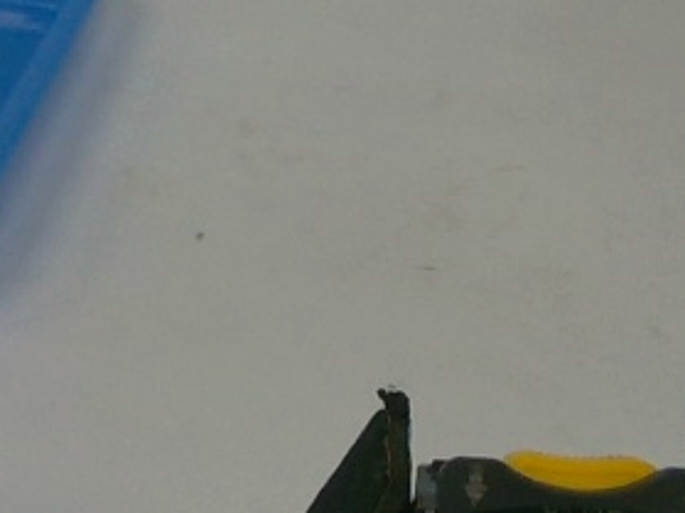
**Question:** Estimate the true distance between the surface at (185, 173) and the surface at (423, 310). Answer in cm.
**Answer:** 13.5 centimetres.

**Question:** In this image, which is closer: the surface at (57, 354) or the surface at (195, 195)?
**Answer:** The surface at (57, 354).

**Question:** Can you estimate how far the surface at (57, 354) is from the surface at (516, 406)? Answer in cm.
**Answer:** 17.9 centimetres.

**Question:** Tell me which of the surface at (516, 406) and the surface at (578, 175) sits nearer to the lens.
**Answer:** The surface at (516, 406).

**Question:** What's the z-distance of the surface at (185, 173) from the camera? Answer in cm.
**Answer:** 47.7 centimetres.

